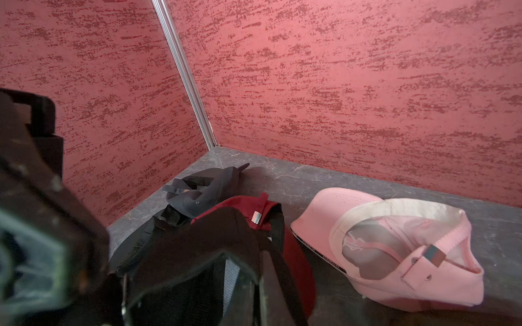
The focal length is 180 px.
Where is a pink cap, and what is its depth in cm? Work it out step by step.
Pixel: (395, 248)
Endpoints: (381, 303), (397, 198)
Apparent size = sqrt((397 - 381)^2 + (303 - 198)^2) = 106 px
Actual size ≈ 17.3 cm
Distance from the camera = focal length * actual size / apparent size = 180 * 17.3 / 106 = 29.4 cm
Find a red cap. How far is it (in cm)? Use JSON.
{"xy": [297, 254], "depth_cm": 33.6}
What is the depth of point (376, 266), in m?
0.31
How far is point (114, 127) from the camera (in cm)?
59.2
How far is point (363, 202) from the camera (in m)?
0.38
